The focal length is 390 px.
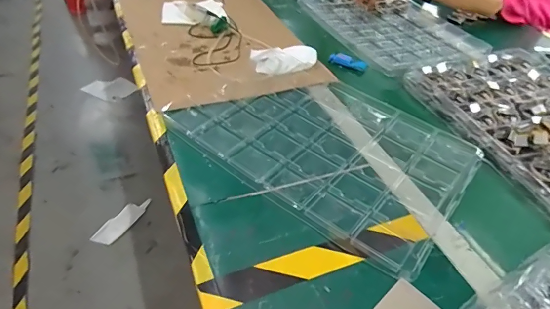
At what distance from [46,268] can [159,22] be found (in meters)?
0.843

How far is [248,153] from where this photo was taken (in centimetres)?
58.3

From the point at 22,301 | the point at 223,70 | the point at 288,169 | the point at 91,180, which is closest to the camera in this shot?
the point at 288,169

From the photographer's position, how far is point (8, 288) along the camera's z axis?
1152 mm

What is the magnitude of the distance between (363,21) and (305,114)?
470 millimetres

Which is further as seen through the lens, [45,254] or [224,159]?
[45,254]

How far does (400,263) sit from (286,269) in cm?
13.7

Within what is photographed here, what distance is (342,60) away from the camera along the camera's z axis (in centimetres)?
83.2

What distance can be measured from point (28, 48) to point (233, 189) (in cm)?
220.8

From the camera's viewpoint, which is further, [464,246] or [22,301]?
[22,301]

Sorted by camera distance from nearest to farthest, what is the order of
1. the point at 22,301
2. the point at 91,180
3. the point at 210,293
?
1. the point at 210,293
2. the point at 22,301
3. the point at 91,180

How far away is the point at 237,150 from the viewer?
1.924 feet

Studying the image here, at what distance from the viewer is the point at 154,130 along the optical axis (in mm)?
621

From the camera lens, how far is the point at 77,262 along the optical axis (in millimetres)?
1228

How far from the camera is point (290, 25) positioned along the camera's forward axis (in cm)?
122.6

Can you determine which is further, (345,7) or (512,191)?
(345,7)

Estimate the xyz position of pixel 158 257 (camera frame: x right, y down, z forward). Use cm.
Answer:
(-38.5, 34.1, 127.2)

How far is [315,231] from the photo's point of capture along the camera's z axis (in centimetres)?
49.8

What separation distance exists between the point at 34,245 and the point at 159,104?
917 mm

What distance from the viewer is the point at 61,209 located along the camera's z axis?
136.2 cm

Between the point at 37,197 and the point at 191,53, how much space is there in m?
0.954

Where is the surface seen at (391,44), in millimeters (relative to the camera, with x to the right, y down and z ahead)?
(274, -259, 906)

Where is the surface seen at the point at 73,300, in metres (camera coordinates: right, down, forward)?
(-0.612, 0.444, 1.171)
